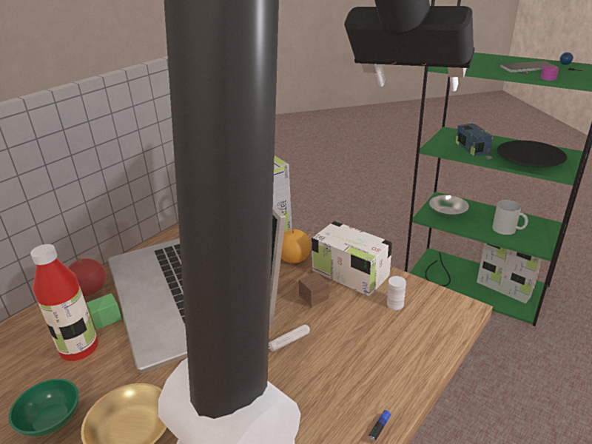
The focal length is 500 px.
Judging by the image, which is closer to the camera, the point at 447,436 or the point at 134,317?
the point at 134,317

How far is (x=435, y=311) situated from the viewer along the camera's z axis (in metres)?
0.80

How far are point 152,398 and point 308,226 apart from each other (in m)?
1.93

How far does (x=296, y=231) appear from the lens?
2.997ft

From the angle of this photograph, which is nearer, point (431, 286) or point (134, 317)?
point (134, 317)

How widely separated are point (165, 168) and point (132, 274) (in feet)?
1.01

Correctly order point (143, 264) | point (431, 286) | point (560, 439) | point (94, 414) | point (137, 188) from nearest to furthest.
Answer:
point (94, 414) → point (431, 286) → point (143, 264) → point (137, 188) → point (560, 439)

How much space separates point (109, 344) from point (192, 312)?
395mm

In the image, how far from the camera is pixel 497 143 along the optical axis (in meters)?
1.86

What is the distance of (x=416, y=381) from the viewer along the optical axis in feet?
2.25

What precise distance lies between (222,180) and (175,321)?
474 mm

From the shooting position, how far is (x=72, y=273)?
702 millimetres

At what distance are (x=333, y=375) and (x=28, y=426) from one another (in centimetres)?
40.6

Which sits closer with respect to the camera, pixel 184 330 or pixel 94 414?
pixel 94 414

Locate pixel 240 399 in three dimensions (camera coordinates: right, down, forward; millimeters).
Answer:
(-54, 174, 485)

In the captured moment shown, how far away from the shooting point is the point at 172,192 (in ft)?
3.78

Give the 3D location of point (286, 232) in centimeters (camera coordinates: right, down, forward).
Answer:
(-1.8, 2.0, 91.2)

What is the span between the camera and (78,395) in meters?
0.65

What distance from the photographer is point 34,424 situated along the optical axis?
0.65m

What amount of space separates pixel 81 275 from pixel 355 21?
0.61m

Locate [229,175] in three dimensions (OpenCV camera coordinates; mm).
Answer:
(-51, -35, 375)

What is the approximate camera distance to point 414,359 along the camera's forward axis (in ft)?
2.36

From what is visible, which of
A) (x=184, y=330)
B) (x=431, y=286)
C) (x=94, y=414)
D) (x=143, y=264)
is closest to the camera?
(x=94, y=414)
